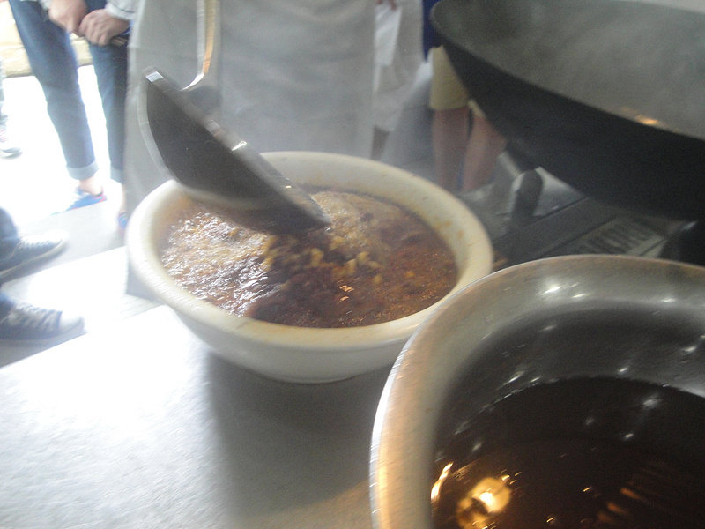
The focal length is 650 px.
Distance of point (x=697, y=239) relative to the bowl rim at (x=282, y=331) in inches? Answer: Around 17.7 inches, point to point.
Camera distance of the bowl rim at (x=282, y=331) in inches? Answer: Looks like 22.5 inches.
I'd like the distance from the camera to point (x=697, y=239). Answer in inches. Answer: The depth is 27.0 inches.
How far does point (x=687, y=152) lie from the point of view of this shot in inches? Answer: About 21.6 inches.
